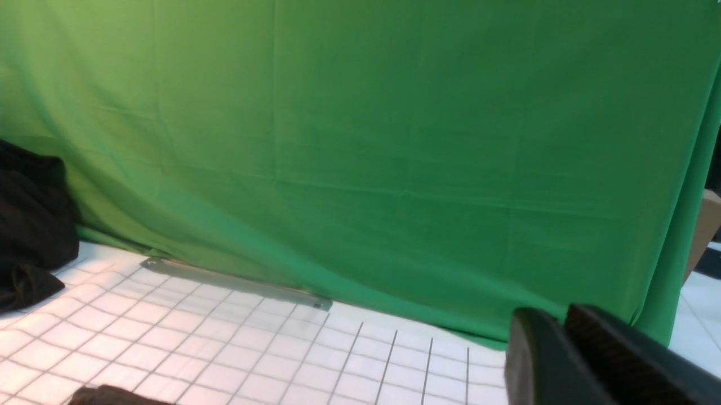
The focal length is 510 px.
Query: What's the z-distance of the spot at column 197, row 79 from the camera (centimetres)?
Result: 72.1 cm
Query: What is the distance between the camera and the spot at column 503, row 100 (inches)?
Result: 24.6 in
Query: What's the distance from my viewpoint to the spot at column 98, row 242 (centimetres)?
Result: 82.2 cm
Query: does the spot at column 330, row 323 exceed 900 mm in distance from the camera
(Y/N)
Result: N
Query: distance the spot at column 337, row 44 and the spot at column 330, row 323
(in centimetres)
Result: 36.8 cm
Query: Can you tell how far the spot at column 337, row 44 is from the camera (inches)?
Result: 25.9 in
